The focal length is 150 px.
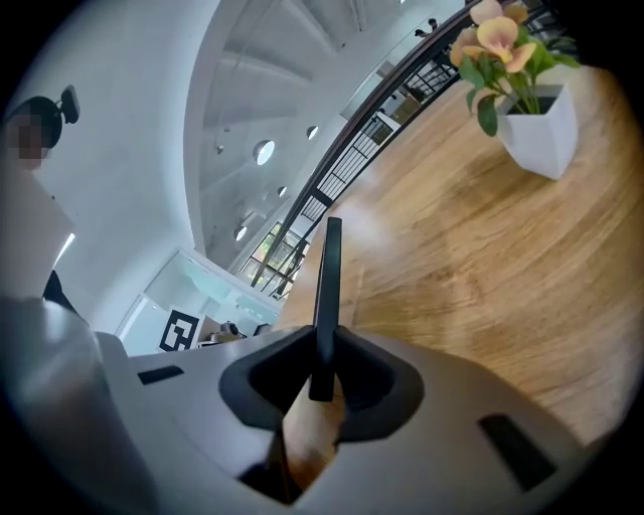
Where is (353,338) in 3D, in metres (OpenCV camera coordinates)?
(0.019, 0.053, 0.085)

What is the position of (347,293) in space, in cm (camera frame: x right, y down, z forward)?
(4.2, 6.9, 25.4)

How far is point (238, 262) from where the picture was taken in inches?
185.49

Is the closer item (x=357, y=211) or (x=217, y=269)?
(x=357, y=211)

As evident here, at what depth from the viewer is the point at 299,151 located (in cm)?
490.3

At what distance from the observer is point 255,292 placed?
2354 millimetres

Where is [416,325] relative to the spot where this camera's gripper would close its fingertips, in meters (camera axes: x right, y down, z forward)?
(0.095, 0.016, 0.016)

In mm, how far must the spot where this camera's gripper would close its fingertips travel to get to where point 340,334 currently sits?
23

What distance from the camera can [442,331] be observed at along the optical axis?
9.9cm

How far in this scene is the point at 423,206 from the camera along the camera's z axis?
204mm

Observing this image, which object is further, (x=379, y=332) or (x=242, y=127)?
(x=242, y=127)

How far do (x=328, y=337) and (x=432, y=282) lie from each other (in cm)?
11.6

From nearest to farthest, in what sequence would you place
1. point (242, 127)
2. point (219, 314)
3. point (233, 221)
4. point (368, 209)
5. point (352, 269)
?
point (352, 269) < point (368, 209) < point (242, 127) < point (219, 314) < point (233, 221)

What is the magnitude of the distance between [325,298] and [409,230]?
0.557 ft

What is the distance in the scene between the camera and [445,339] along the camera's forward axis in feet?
0.304

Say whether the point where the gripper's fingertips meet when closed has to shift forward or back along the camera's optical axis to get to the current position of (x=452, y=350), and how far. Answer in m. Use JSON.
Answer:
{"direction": "back", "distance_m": 0.024}

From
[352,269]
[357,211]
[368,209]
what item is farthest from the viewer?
[357,211]

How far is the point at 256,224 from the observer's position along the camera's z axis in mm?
4989

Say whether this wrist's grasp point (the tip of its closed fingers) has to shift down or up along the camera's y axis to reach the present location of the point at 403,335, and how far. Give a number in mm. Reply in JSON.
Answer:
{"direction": "down", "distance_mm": 28}

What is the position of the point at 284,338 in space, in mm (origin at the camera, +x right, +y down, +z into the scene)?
(-23, 51, 82)

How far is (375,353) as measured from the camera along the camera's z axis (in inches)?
2.67

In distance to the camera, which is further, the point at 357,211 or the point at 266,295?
the point at 266,295

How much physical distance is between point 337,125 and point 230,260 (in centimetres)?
589.0

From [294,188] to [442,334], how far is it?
6.615 m

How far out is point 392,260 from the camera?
205 mm

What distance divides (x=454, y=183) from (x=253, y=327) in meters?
4.587

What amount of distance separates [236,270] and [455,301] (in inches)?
214.23
